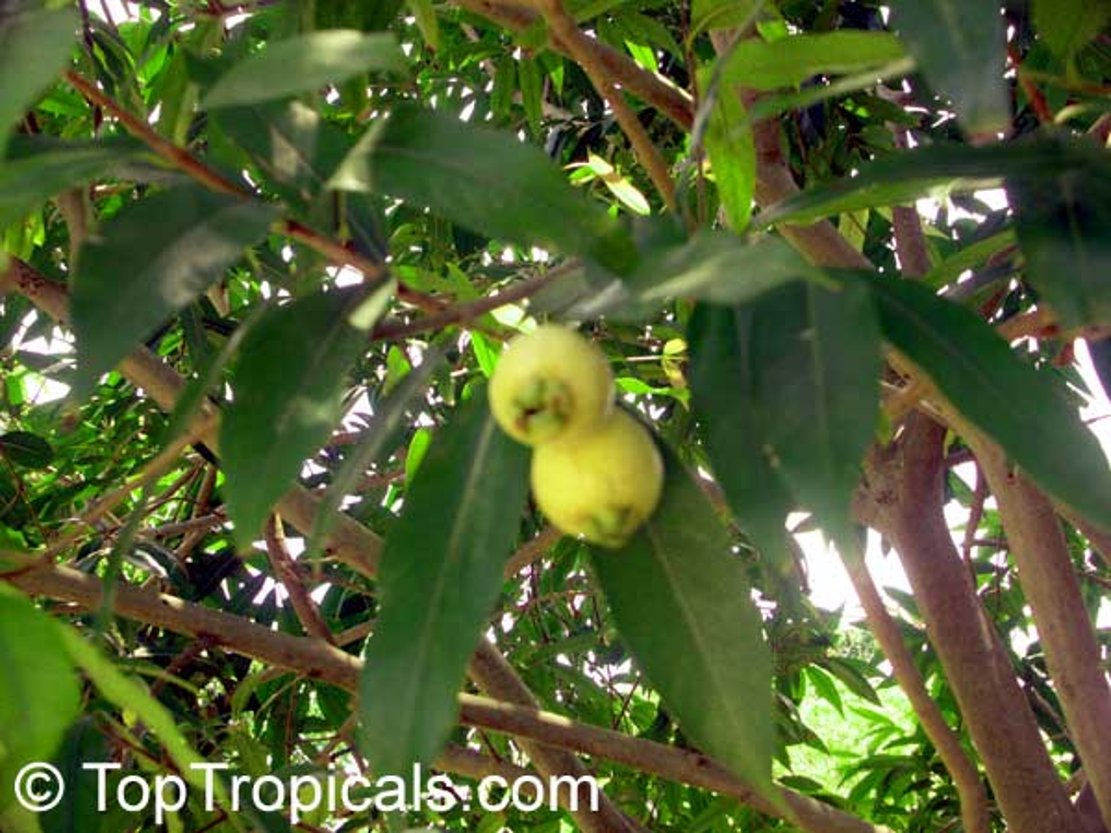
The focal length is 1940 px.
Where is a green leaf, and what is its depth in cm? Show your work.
Pixel: (441, 587)
Edges: (386, 772), (482, 391)
Size in the image = √((482 - 386)² + (772 - 391)²) = 393 px
Real size ≈ 11.4 cm
Distance = focal length × real size / size in the image = 1940 × 11.4 / 393 = 56.3 cm
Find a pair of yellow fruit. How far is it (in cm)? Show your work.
Pixel: (576, 435)
Edges: (524, 335), (628, 537)
Size in the image = √((628 - 524)² + (537 - 335)²) = 227 px
Real size ≈ 6.6 cm
Distance = focal length × real size / size in the image = 1940 × 6.6 / 227 = 56.4 cm
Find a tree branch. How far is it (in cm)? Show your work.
Pixel: (293, 582)
Edges: (267, 519), (328, 643)
Size in the image = √((328 - 267)² + (643 - 519)²) = 138 px
Real size ≈ 7.4 cm
Distance = focal length × real size / size in the image = 1940 × 7.4 / 138 = 104.0 cm
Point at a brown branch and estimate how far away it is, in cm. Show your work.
Pixel: (236, 189)
Edges: (65, 78), (439, 308)
Size in the image = √((439 - 65)² + (308 - 78)²) = 439 px
Real size ≈ 13.0 cm
Distance = focal length × real size / size in the image = 1940 × 13.0 / 439 = 57.4 cm
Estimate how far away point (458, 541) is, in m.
0.566
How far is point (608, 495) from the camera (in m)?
0.570
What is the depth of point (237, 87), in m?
0.516
